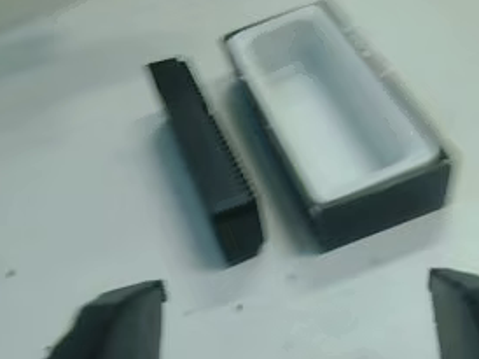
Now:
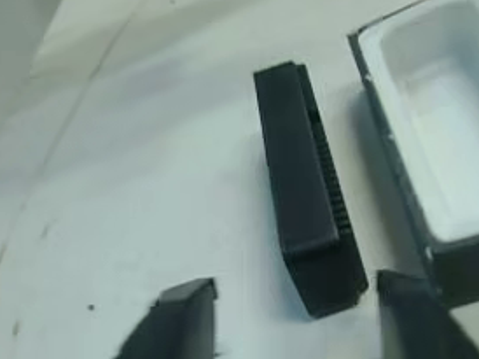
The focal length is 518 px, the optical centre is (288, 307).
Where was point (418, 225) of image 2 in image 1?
[301, 190]
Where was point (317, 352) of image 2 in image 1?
[234, 291]
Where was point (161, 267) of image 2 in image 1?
[76, 234]
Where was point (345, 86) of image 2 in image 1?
[218, 79]
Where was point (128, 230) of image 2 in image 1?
[30, 203]
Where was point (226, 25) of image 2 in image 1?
[86, 9]
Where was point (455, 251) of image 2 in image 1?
[329, 209]
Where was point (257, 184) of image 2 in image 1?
[154, 161]
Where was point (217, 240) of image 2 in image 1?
[126, 209]
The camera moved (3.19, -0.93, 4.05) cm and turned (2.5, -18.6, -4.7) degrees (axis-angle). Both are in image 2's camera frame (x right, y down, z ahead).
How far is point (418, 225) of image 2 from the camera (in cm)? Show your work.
In image 1: (301, 190)
Lens distortion: small
With the camera's turn undone = (301, 190) rotated by (-2.5, 18.6, 4.7) degrees = (485, 215)
Parallax in x = 485 - 418 = 67 px
Pixels from centre = 485 - 288 = 197 px
Depth = (focal length * move right - pixels from centre * move ahead) / parallax = (518 * 3.19 - 197 * 4.05) / 67 = (1652.42 - 797.85) / 67 = 854.57 / 67 = 12.8 cm
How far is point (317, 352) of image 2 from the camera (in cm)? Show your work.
In image 1: (234, 291)
Lens distortion: small
With the camera's turn undone = (234, 291) rotated by (-2.5, 18.6, 4.7) degrees = (405, 316)
Parallax in x = 405 - 317 = 88 px
Pixels from centre = 405 - 288 = 117 px
Depth = (focal length * move right - pixels from centre * move ahead) / parallax = (518 * 3.19 - 117 * 4.05) / 88 = (1652.42 - 473.85) / 88 = 1178.57 / 88 = 13.4 cm
